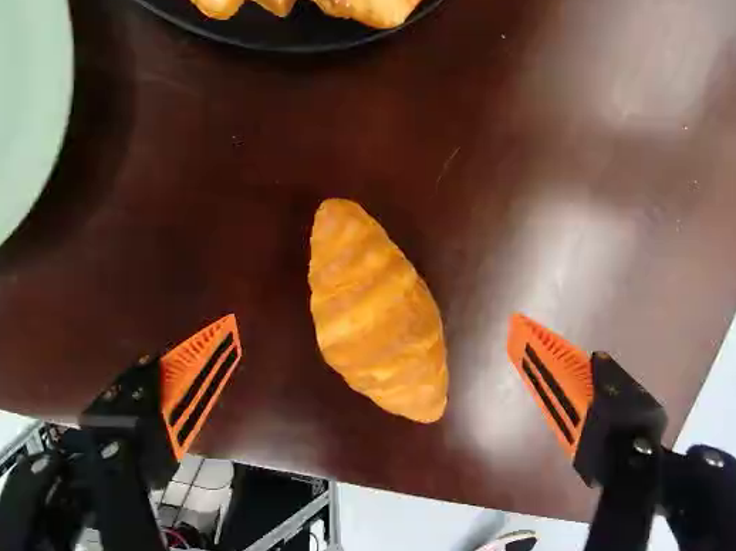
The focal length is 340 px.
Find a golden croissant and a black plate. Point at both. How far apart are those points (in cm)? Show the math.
Golden croissant: pixel (380, 335), depth ≈ 16.8 cm
Black plate: pixel (307, 30), depth ≈ 17.3 cm
Gap across the image ≈ 15.9 cm
Depth gap = 17.3 − 16.8 = 0.5 cm
Distance = √(gap across the image² + depth gap²) = √(15.9² + 0.5²) = 15.9 cm
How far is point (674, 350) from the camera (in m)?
0.247
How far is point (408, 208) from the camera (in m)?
0.205
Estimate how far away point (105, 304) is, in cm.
18.8
